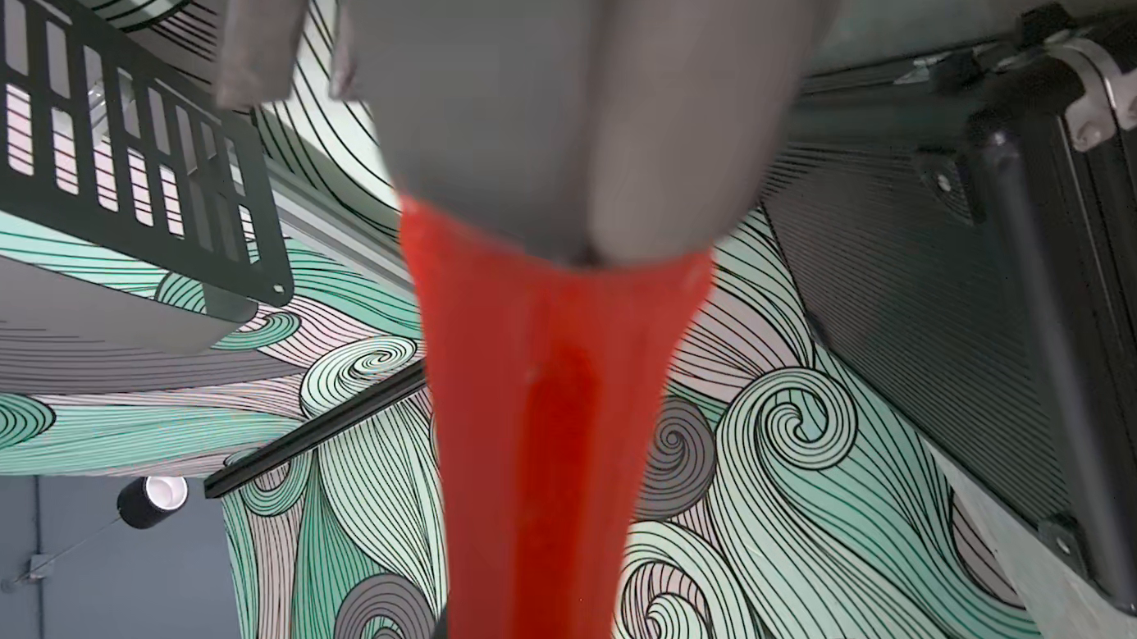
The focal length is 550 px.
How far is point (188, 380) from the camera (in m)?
0.664
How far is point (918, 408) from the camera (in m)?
0.328
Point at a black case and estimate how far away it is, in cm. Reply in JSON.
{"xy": [1004, 201], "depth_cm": 17.6}
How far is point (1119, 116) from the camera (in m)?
0.157
